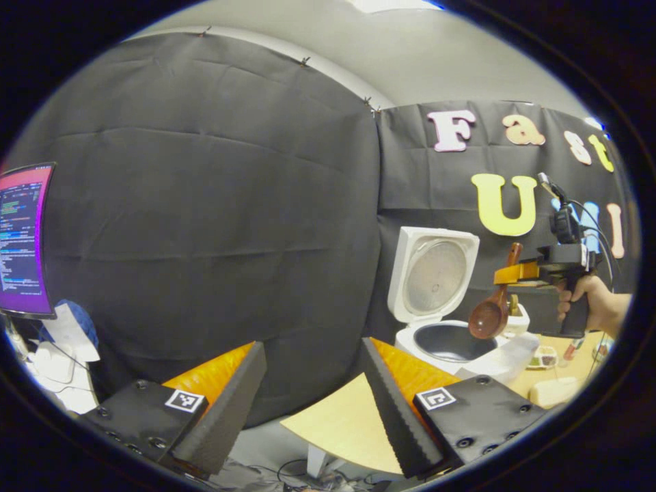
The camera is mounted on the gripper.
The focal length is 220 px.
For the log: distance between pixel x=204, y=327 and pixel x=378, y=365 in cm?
About 62.7 centimeters.
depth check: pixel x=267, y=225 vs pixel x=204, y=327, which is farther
That would be pixel x=267, y=225.
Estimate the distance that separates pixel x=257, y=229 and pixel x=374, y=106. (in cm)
146.5 centimeters
